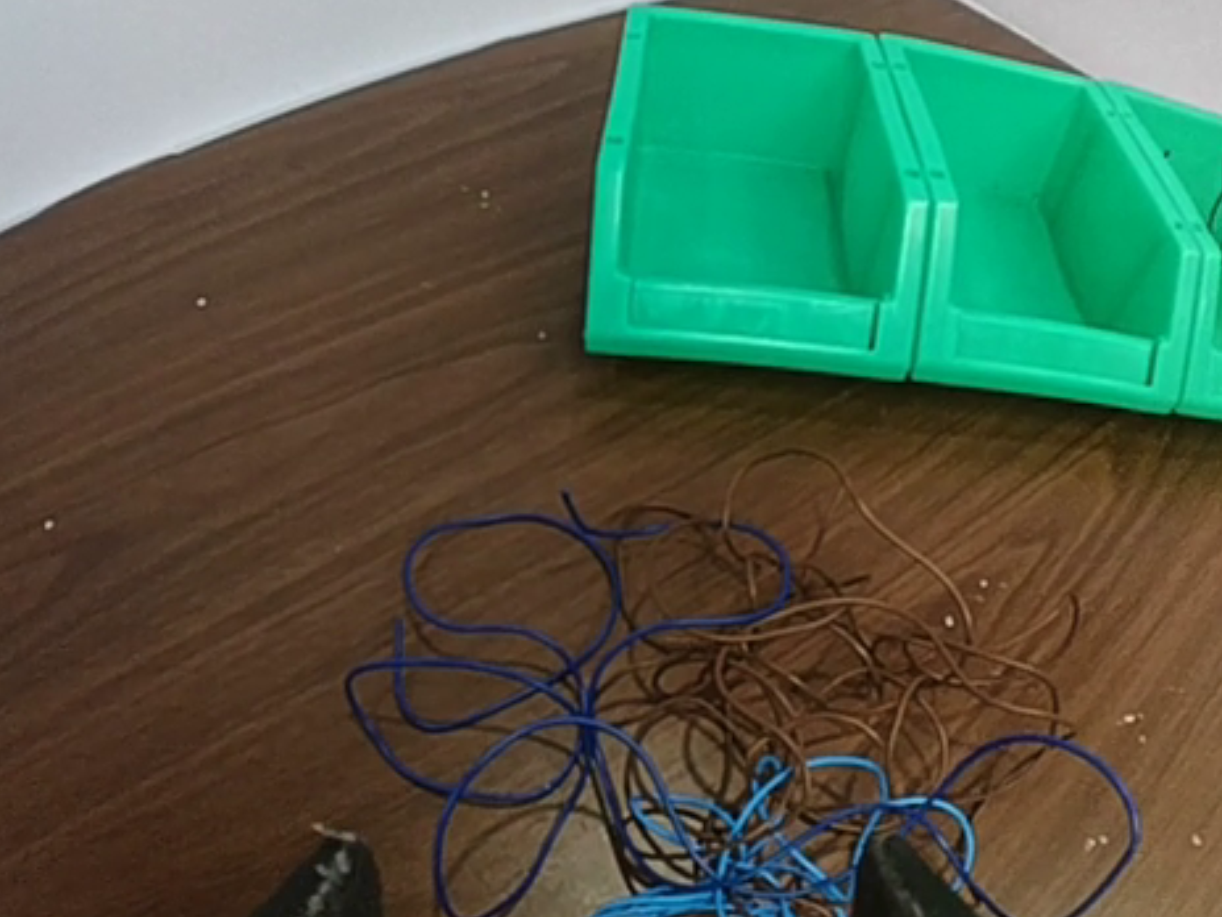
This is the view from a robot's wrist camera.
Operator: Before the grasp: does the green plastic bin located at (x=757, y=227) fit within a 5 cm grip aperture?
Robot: no
